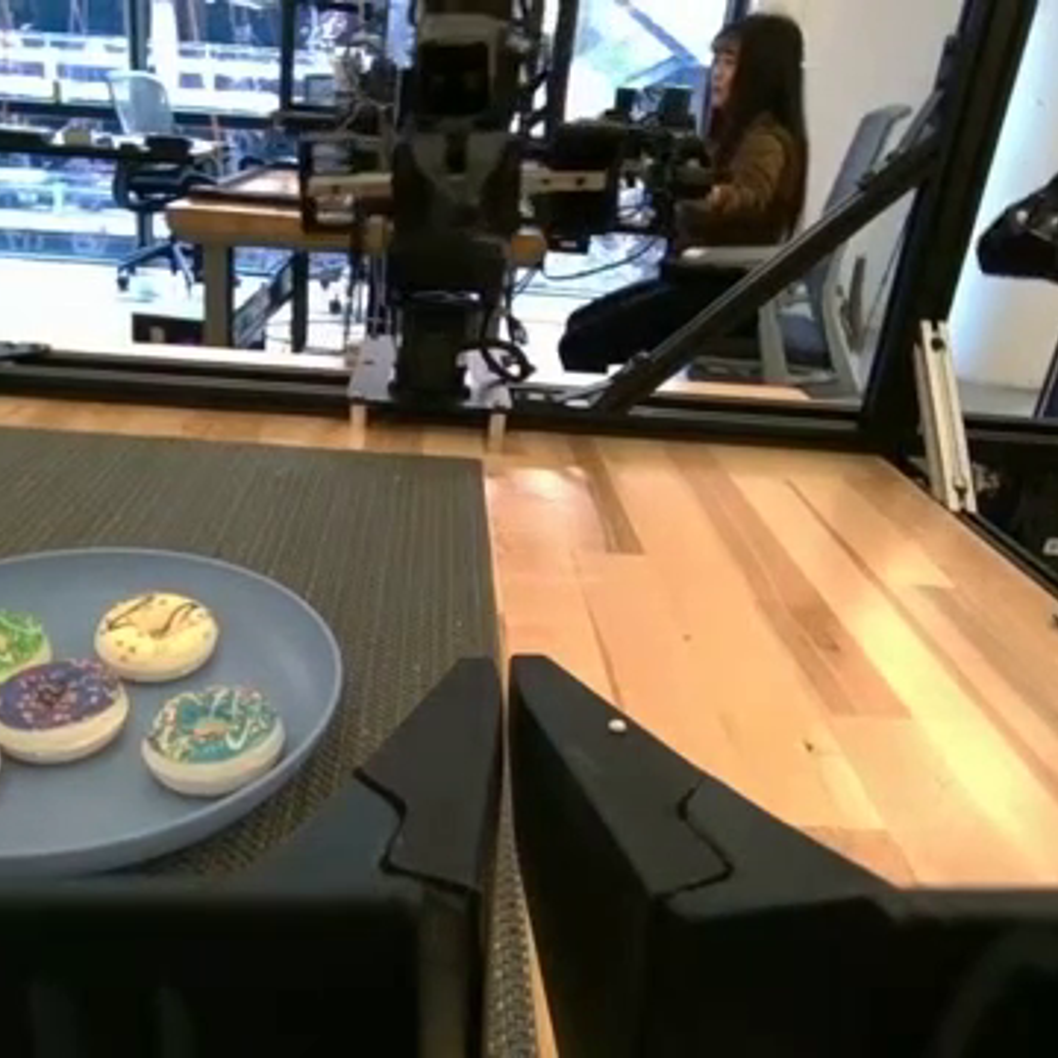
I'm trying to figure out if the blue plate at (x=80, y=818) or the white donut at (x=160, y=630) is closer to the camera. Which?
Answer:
The blue plate is the nearer one.
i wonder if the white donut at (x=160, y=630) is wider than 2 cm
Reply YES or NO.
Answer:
YES
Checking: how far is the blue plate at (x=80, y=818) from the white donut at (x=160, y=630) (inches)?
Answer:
About 3.8 in.
